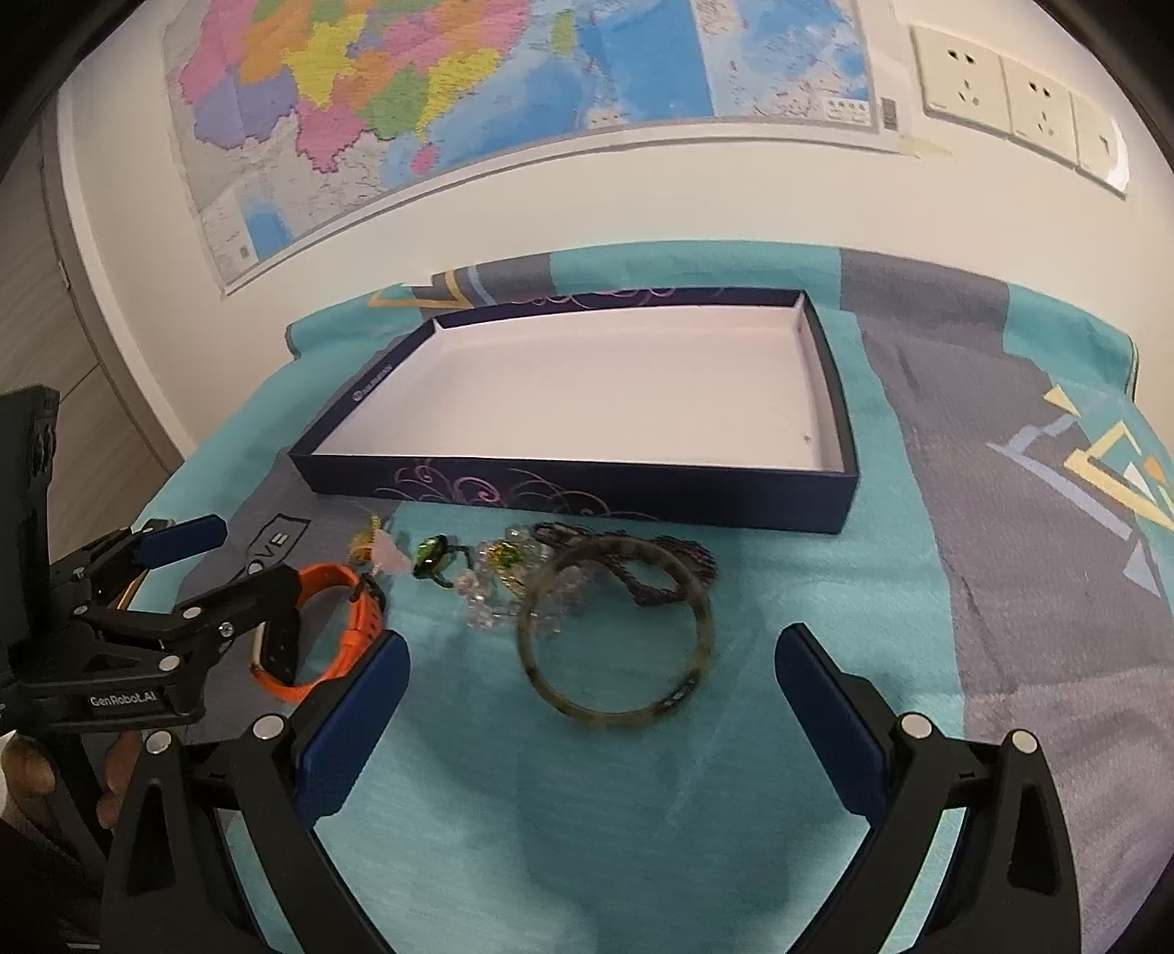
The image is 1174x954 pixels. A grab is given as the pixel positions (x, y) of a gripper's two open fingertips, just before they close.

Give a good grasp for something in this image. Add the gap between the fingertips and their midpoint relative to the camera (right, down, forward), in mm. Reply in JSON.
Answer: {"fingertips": [[536, 549], [622, 632]], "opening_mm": 51, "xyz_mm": [-5, 28, 160]}

